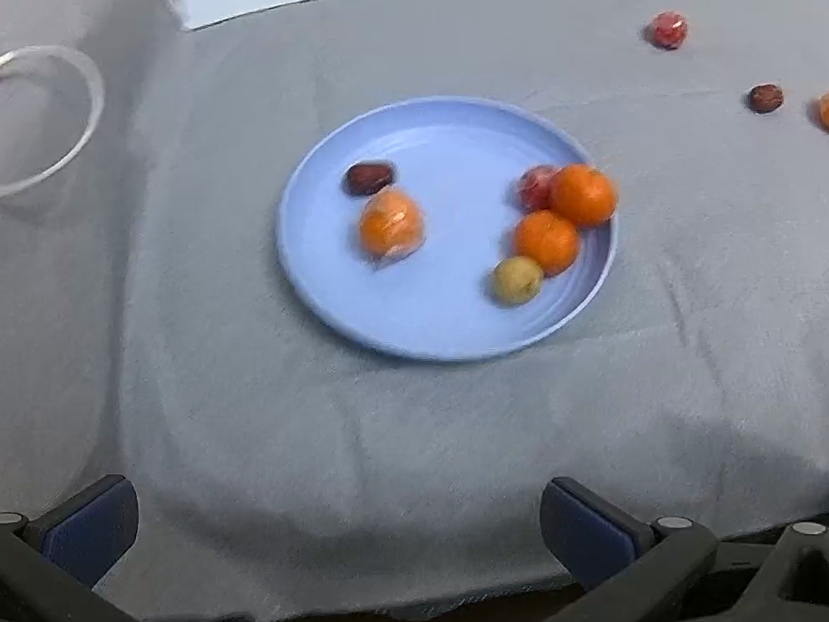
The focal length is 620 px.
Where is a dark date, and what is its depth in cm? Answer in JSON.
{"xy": [368, 178], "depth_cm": 38.0}
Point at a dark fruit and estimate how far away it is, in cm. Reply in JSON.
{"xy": [765, 98], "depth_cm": 37.4}
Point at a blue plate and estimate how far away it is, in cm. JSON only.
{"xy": [421, 318], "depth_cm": 34.2}
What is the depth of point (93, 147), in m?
0.358
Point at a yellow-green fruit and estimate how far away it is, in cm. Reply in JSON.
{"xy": [517, 280], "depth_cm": 32.6}
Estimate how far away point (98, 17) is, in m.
0.384
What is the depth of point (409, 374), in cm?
33.0
